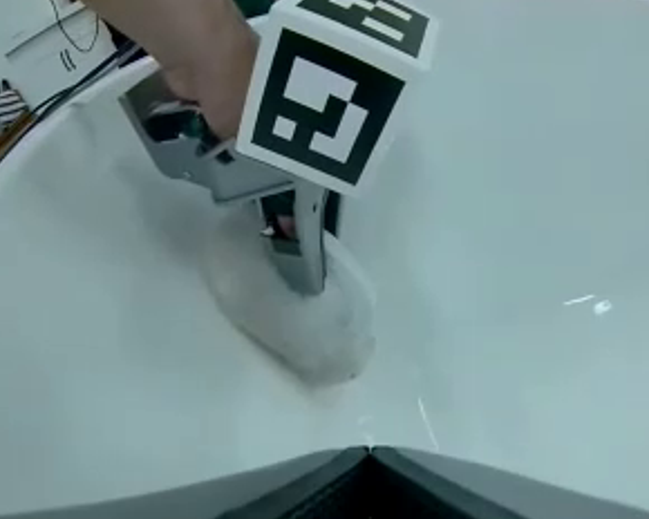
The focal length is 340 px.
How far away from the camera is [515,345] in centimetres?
42.6

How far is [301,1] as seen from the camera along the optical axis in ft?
0.38

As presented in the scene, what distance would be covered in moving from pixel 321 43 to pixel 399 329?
35.4 cm

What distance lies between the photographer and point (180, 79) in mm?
166

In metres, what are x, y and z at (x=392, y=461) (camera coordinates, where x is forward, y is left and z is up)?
(0.084, -0.018, -0.057)

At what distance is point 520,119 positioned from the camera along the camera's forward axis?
0.961 feet

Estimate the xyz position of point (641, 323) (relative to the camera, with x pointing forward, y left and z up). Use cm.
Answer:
(40.2, -51.1, -9.9)

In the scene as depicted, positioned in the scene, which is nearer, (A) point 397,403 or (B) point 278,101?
(B) point 278,101

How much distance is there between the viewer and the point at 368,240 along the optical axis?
13.67 inches

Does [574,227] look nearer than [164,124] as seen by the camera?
No

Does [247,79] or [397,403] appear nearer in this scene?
[247,79]

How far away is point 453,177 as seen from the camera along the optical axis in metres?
0.32

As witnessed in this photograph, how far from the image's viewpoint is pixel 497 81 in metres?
0.27

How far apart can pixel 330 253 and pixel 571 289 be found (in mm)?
407

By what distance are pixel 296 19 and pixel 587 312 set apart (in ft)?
1.84

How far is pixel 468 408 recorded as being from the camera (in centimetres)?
39.7

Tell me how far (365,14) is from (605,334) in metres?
0.55

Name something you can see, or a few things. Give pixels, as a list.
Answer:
- pale cloth (307, 325)
